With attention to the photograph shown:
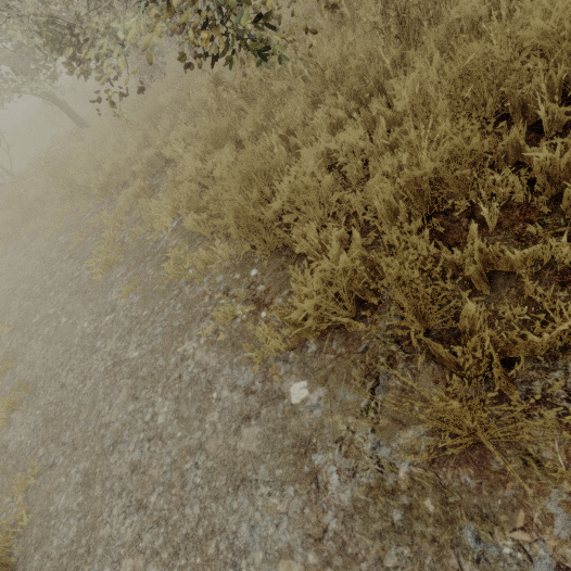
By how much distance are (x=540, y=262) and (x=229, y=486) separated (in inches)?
92.6

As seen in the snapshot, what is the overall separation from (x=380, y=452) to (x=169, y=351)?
227cm

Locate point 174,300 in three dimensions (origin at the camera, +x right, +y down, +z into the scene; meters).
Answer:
(-1.23, 0.17, 3.93)

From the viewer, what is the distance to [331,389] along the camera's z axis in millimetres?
2229

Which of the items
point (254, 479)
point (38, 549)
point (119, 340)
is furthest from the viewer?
point (119, 340)

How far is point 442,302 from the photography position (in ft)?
6.06

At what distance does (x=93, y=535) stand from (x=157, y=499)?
1.99 ft

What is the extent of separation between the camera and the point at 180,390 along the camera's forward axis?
3.00m

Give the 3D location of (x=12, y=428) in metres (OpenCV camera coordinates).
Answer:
(-3.14, 1.65, 4.15)

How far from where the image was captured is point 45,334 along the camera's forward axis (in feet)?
17.3

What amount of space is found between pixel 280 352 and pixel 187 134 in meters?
5.53

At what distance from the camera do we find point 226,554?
197 cm

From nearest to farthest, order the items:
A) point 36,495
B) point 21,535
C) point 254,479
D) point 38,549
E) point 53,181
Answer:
point 254,479 → point 38,549 → point 21,535 → point 36,495 → point 53,181

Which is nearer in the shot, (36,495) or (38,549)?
(38,549)

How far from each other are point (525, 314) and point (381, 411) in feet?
3.19

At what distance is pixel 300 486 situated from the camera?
1.97 metres

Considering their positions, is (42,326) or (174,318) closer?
(174,318)

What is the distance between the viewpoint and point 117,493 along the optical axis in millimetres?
2688

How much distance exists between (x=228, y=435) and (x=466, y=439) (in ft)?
5.15

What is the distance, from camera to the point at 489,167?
103 inches

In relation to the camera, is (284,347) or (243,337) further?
(243,337)

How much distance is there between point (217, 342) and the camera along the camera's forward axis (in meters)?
3.11

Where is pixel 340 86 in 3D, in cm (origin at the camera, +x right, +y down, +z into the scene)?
(67, -238, 418)
